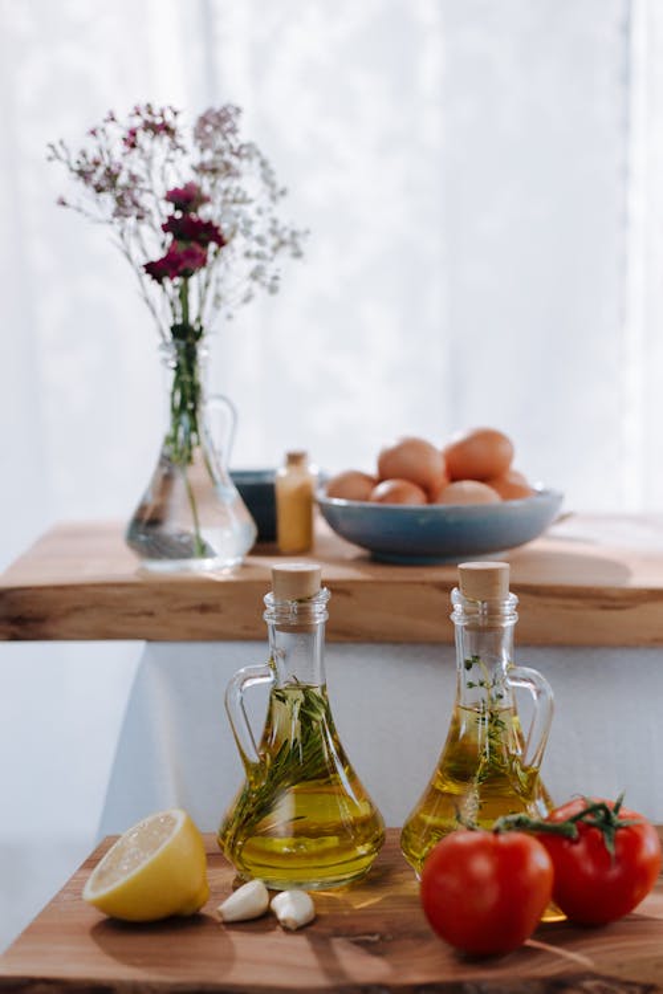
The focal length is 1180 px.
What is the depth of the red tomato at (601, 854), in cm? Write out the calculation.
Opposite edges: (601, 800), (601, 925)
Physical size ~ 7.4 cm
Size in pixels = 925 - 800 = 125 px
Depth = focal length * physical size / size in pixels = 1180 * 7.4 / 125 = 69.9 cm
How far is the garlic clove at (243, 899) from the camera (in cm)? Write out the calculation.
Opposite edges: (218, 907), (269, 907)
Physical size ~ 3.2 cm
Size in pixels = 269 - 218 = 51 px
Depth = focal length * physical size / size in pixels = 1180 * 3.2 / 51 = 74.0 cm
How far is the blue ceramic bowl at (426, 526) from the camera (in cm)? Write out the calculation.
Opposite edges: (322, 517), (560, 509)
Physical size ~ 23.8 cm
Size in pixels = sqrt((560 - 322)**2 + (517 - 509)**2) = 238 px
Depth = focal length * physical size / size in pixels = 1180 * 23.8 / 238 = 118.0 cm
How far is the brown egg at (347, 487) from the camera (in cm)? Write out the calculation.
Opposite edges: (326, 482), (374, 487)
Physical size ~ 5.3 cm
Size in pixels = sqrt((374 - 326)**2 + (487 - 482)**2) = 48 px
Depth = focal length * physical size / size in pixels = 1180 * 5.3 / 48 = 130.3 cm
